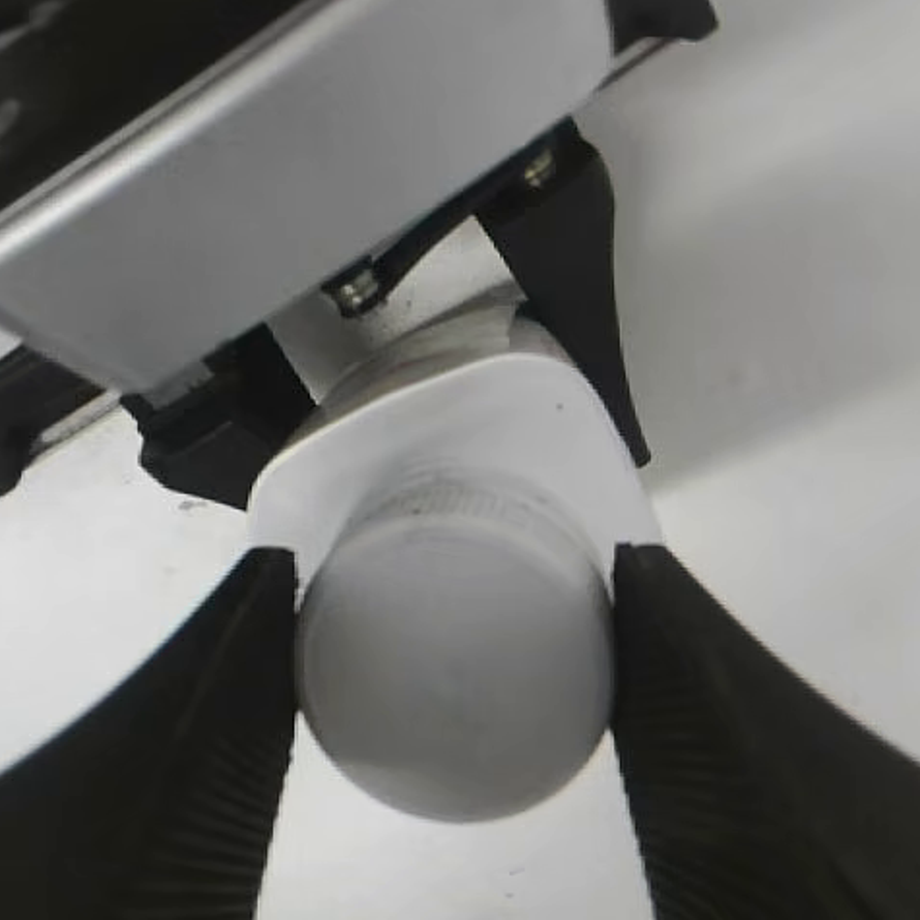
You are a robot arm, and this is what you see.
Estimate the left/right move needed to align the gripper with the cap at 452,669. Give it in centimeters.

left: 0.1 centimetres

